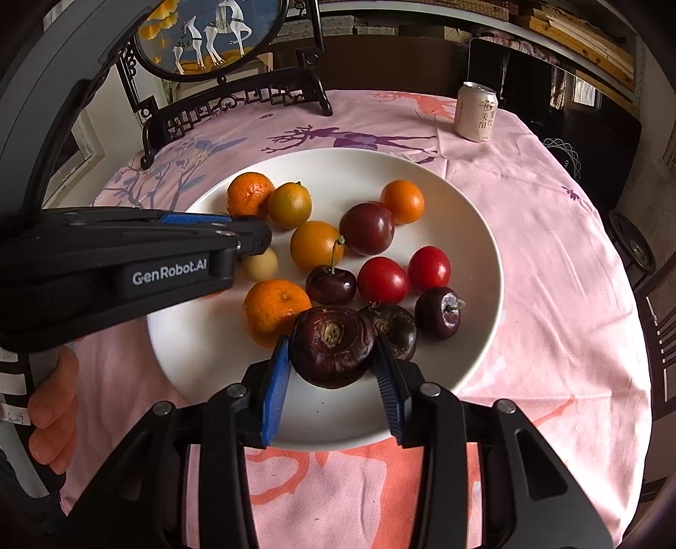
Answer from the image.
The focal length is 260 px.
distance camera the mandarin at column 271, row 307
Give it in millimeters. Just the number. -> 131
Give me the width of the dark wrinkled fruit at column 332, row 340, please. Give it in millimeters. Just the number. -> 36
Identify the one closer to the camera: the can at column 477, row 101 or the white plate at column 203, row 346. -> white plate
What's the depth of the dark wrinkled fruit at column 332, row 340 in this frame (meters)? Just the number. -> 0.111
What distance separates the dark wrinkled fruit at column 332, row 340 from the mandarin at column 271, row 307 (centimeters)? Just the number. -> 4.0
